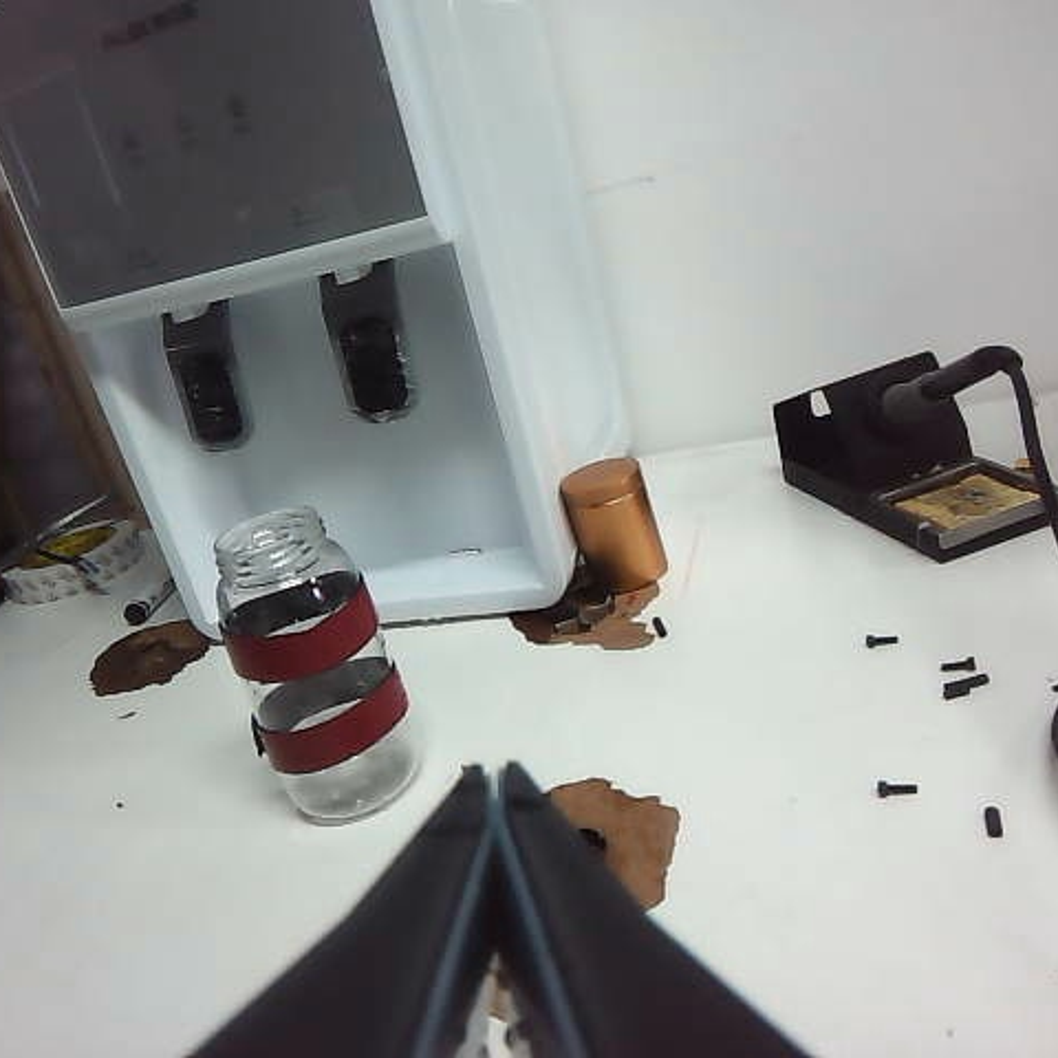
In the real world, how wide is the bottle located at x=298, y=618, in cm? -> approximately 5.7 cm
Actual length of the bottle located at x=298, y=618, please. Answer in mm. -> approximately 132 mm
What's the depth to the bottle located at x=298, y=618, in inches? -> approximately 15.6 in
